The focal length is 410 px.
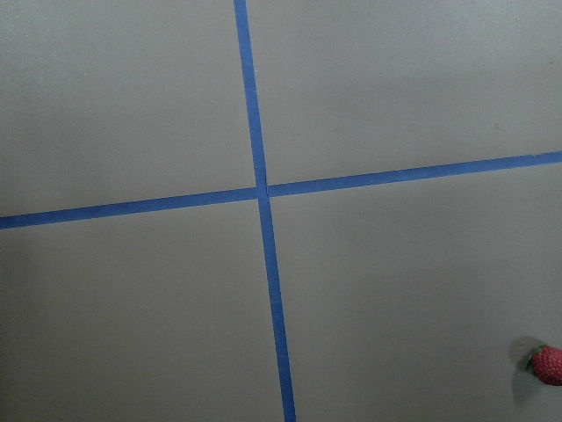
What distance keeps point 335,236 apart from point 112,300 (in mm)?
195

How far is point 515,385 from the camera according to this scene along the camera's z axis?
0.355 m

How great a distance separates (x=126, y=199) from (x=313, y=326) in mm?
191

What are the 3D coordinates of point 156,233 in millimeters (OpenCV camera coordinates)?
(-105, 17, 344)

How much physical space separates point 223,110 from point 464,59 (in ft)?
0.688

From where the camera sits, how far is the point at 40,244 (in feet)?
1.121

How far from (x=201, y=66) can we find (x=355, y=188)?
0.165 metres

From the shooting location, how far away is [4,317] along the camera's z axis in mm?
342

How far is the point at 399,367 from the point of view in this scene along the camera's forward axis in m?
0.352

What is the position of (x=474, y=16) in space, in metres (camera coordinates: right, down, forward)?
(0.165, -0.168, 0.348)

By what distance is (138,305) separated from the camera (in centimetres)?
34.5

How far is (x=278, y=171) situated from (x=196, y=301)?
0.130 meters

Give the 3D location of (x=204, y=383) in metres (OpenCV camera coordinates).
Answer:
(-0.066, 0.145, 0.347)

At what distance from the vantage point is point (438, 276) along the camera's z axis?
0.351 m

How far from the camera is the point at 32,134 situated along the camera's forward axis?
340 millimetres

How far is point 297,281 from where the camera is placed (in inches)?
13.70

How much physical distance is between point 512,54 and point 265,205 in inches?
9.78

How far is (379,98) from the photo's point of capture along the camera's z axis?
13.65 inches
